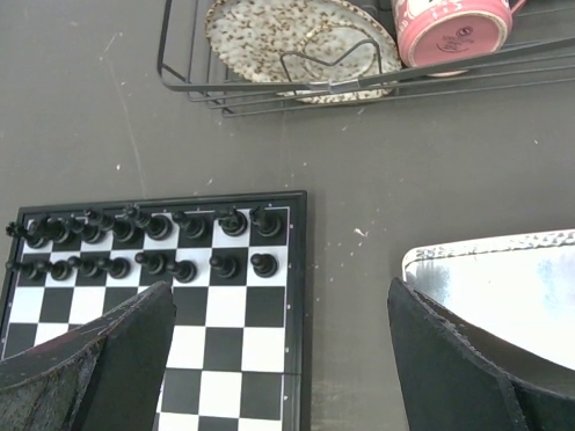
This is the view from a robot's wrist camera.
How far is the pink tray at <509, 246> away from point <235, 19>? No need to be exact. 28cm
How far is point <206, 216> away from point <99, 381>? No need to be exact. 34cm
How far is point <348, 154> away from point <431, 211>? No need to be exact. 9cm
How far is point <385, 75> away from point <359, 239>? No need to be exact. 14cm
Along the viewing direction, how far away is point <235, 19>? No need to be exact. 37cm
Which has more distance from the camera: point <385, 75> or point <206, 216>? Point <206, 216>
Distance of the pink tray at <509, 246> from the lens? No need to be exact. 35cm
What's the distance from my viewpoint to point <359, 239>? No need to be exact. 40cm
